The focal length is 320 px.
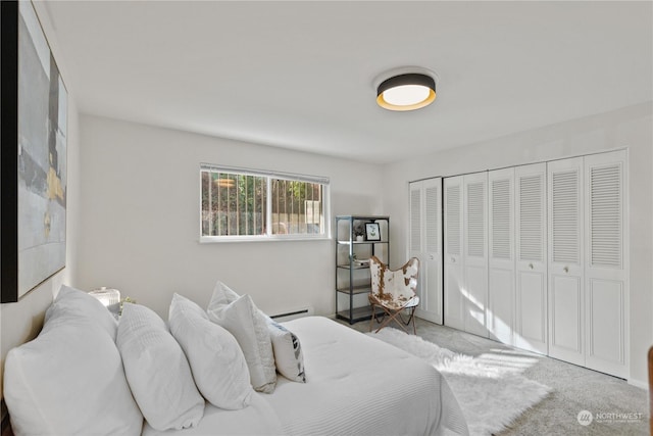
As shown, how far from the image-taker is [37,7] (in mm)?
1421

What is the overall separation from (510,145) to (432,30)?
2.61m

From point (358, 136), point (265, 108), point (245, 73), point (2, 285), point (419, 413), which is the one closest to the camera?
point (2, 285)

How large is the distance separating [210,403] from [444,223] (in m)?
3.94

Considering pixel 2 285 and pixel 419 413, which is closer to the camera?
pixel 2 285

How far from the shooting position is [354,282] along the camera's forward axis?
513 cm

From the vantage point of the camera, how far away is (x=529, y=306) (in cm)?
369

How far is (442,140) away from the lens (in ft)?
13.4

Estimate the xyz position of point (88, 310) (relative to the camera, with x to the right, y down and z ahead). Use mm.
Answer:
(-1099, 428, 1489)

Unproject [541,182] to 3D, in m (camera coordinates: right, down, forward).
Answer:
(2.40, -0.40, 3.61)

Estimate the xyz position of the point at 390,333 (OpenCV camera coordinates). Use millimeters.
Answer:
(824, 1490, 4172)

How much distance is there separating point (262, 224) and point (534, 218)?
10.8 ft

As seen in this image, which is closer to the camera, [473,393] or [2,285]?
[2,285]

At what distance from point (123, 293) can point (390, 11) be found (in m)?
3.38

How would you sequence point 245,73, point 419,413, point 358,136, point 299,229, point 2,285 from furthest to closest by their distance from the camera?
point 299,229 → point 358,136 → point 245,73 → point 419,413 → point 2,285

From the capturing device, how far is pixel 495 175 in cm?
402

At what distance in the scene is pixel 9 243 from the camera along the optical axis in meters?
0.97

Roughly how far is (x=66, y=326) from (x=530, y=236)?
416 cm

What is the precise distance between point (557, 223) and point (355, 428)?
3.22 meters

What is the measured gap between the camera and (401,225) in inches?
207

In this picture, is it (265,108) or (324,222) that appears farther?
(324,222)

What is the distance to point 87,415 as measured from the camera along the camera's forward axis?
106 cm

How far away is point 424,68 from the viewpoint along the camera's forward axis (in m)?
2.25
